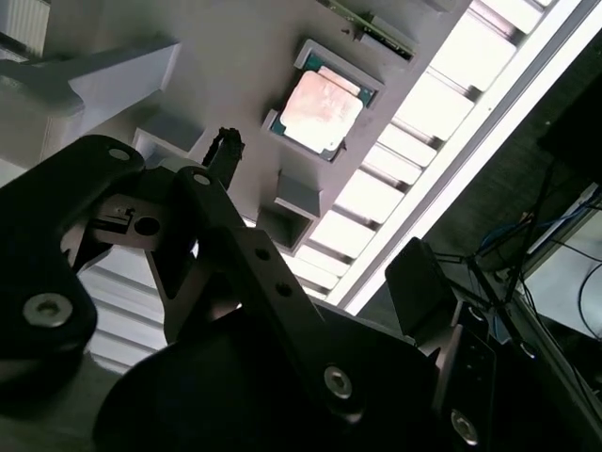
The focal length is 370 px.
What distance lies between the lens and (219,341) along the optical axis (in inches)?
2.83

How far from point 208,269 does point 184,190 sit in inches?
0.98

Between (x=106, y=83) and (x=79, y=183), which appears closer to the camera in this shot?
(x=79, y=183)

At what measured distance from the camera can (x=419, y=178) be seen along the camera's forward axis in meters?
0.283

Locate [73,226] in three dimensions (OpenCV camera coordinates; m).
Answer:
(-0.047, 0.001, 0.077)

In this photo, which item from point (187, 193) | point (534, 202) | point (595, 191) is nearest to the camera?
point (187, 193)

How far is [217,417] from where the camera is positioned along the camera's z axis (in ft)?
0.192

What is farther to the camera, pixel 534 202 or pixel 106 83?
pixel 534 202

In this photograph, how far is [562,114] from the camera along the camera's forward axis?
1.073 metres

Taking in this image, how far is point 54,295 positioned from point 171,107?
217mm

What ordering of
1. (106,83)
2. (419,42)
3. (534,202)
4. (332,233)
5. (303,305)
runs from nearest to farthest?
(303,305) → (106,83) → (419,42) → (332,233) → (534,202)

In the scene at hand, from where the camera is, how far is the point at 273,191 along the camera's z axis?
0.284m

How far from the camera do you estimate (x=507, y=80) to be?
245 millimetres

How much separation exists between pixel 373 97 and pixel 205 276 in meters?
0.180

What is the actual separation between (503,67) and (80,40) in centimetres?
27.2

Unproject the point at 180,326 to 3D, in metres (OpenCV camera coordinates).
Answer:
(-0.033, 0.029, 0.104)

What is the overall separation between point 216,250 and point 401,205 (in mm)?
228

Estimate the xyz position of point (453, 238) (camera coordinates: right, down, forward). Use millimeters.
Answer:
(545, 55, 1314)

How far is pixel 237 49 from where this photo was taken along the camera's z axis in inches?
9.15

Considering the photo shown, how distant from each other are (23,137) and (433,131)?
0.237 meters

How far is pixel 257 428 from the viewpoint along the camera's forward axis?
2.35 inches

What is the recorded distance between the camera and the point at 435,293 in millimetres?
129

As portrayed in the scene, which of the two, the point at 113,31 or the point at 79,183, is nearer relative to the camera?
the point at 79,183
